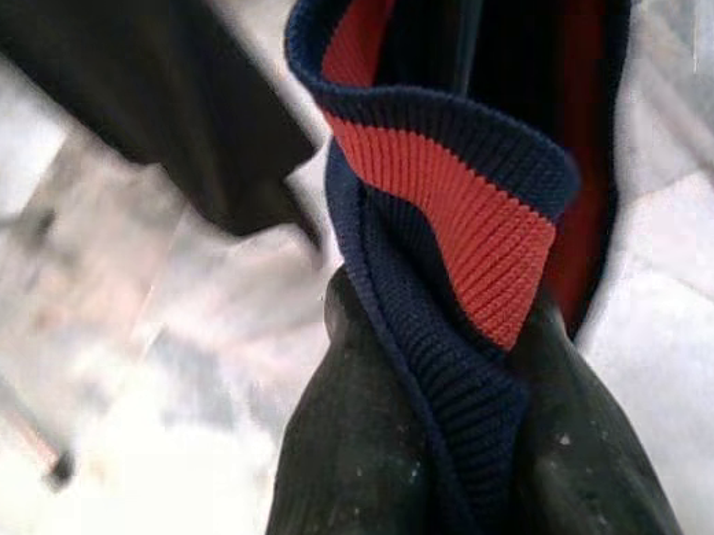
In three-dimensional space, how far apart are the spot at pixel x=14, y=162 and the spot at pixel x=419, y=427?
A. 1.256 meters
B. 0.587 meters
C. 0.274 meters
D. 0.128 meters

A.

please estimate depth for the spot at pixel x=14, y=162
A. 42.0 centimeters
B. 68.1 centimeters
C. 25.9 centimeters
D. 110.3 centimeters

D.

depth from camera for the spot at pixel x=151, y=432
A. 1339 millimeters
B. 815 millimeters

B.

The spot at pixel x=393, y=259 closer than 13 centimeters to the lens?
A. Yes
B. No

A.

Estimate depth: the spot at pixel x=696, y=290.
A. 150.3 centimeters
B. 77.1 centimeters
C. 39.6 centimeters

B.

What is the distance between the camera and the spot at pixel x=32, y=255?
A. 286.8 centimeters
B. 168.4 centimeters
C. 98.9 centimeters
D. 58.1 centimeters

C.

